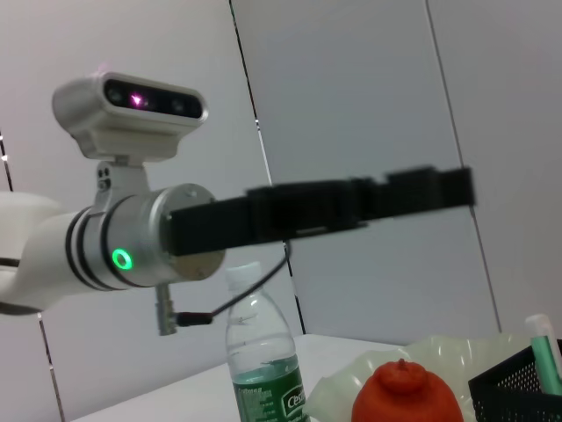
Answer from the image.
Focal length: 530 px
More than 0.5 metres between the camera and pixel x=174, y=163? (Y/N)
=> Y
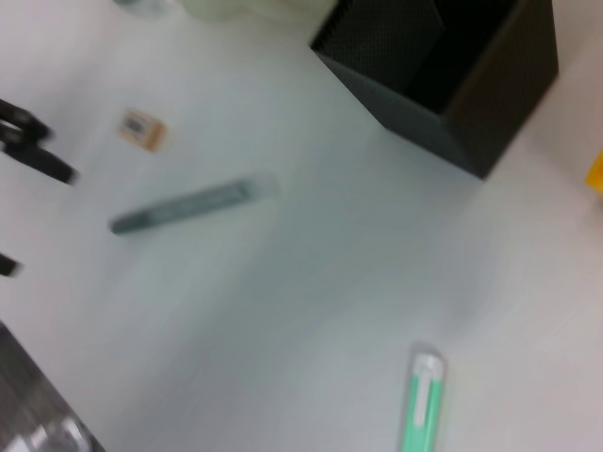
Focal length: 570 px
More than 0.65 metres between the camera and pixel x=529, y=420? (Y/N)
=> N
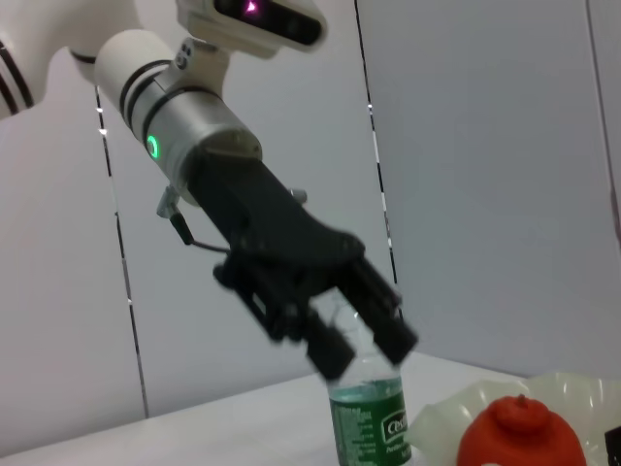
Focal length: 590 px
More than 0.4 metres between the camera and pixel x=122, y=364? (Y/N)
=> Y
